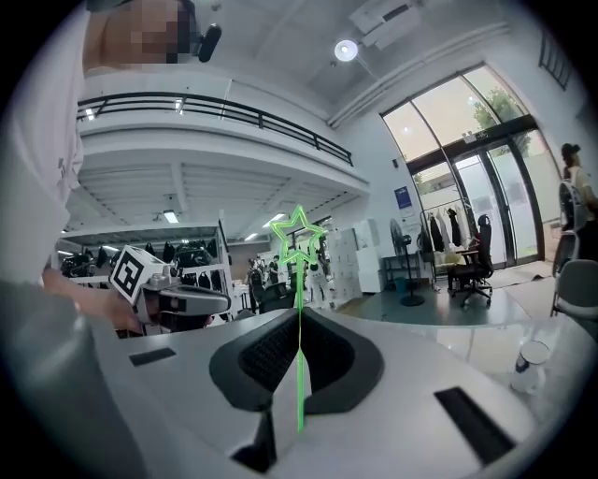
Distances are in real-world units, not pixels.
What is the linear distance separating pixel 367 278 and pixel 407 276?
2.967ft

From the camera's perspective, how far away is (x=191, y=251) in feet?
3.501

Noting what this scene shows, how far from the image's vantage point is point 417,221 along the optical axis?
8.080ft

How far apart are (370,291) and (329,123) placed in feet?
15.484

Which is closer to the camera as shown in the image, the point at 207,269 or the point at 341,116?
the point at 207,269

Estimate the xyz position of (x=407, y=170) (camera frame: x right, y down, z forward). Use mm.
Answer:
(2388, -1509, 2525)

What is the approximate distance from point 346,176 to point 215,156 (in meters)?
2.408

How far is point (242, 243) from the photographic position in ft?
16.787

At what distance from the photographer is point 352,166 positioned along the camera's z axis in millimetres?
3534

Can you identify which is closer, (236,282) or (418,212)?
(418,212)

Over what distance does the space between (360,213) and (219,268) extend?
3.448 meters

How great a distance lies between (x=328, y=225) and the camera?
15.048 ft

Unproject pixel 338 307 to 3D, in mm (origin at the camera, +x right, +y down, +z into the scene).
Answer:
(863, 1536, 2942)

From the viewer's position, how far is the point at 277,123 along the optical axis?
2.196m

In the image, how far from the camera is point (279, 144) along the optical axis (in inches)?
69.32

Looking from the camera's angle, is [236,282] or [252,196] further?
[236,282]

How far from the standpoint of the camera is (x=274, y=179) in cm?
253.4
